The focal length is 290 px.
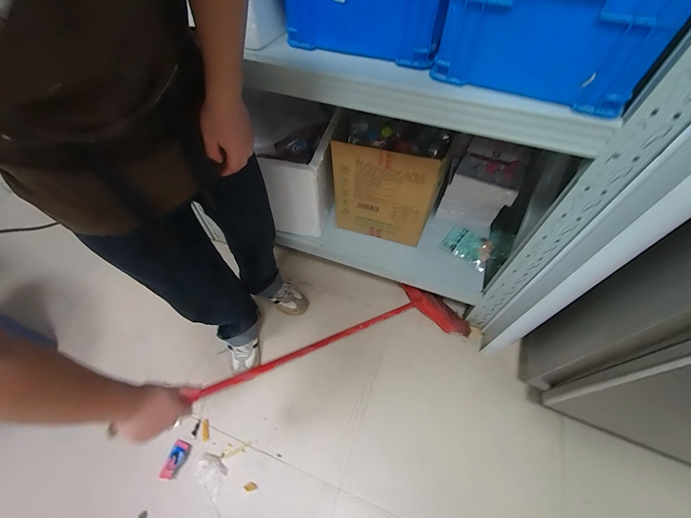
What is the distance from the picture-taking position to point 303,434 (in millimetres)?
927

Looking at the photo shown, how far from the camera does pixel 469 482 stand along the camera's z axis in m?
0.89

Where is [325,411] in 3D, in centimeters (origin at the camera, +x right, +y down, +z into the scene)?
(-6.5, 50.7, 97.9)

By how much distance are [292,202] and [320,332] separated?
19.34 inches

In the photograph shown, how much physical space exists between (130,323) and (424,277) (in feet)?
4.00

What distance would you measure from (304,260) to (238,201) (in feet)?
2.08

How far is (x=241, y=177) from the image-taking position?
68.6cm

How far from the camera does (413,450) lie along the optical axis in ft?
3.10

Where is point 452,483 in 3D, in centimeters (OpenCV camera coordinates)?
(32.1, 67.8, 88.6)

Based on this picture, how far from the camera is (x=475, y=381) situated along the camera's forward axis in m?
1.04

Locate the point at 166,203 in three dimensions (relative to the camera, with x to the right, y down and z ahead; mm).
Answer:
(-321, -100, 527)

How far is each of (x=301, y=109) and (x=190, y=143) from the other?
0.62m

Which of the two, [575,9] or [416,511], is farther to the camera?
[416,511]

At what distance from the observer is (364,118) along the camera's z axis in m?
0.93

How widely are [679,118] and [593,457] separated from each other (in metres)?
0.92

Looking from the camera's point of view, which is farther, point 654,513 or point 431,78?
point 654,513

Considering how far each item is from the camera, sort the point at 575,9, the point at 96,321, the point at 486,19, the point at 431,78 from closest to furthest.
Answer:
the point at 575,9, the point at 486,19, the point at 431,78, the point at 96,321

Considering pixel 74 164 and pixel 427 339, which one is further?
pixel 427 339

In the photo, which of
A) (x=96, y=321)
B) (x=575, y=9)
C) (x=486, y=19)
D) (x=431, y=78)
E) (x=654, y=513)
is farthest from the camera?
(x=96, y=321)

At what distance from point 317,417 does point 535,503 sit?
0.66 metres

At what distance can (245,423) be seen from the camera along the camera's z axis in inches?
37.84

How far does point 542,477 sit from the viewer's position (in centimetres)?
85.8

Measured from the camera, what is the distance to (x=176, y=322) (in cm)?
133.0
